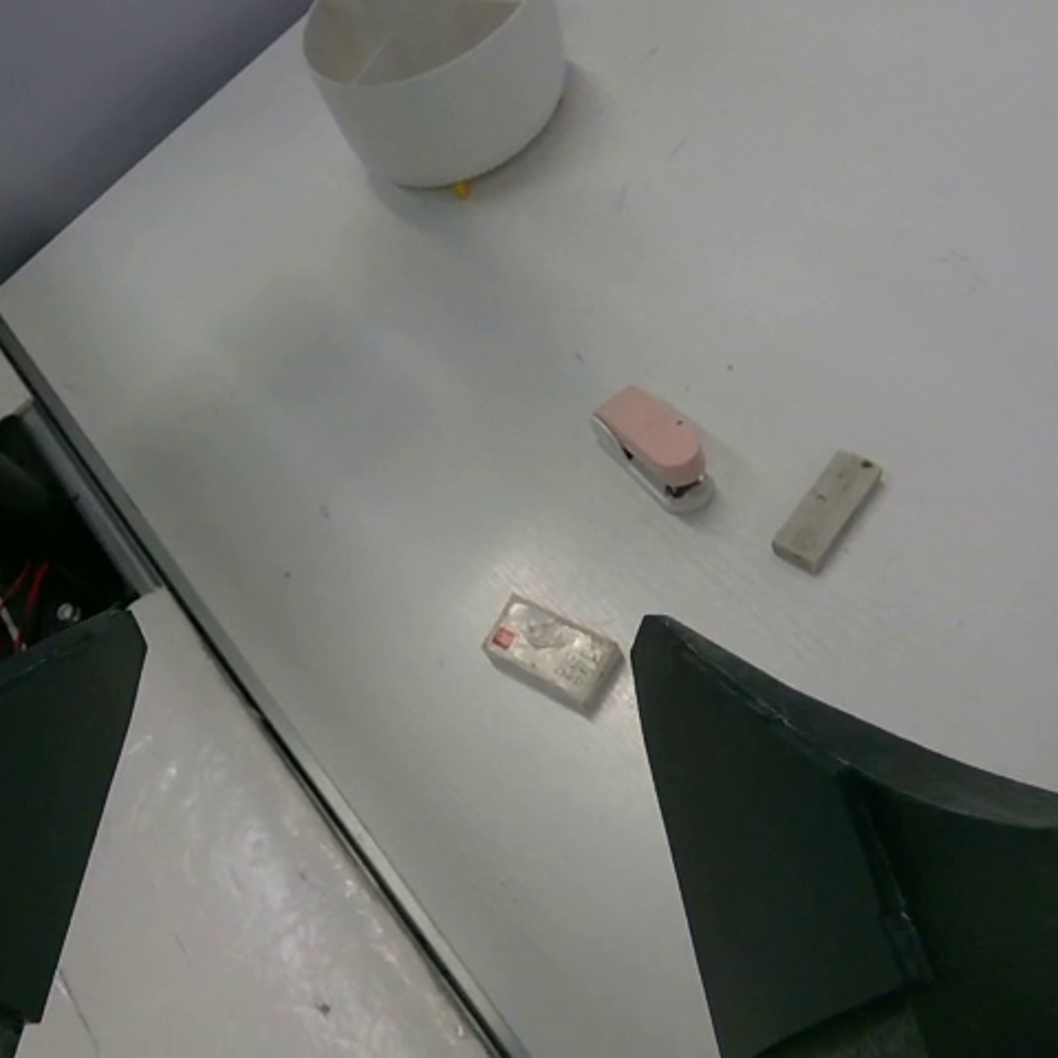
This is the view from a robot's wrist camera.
the wrapped white eraser near column 549, row 653 long side ... 0.057 m
the tan eraser near column 825, row 510 distance from viewpoint ... 0.370 m
width (the wrapped white eraser near column 549, row 653) ... 0.033 m
the tan eraser near column 825, row 510 to the pink eraser near column 651, row 444 straight line ... 0.079 m
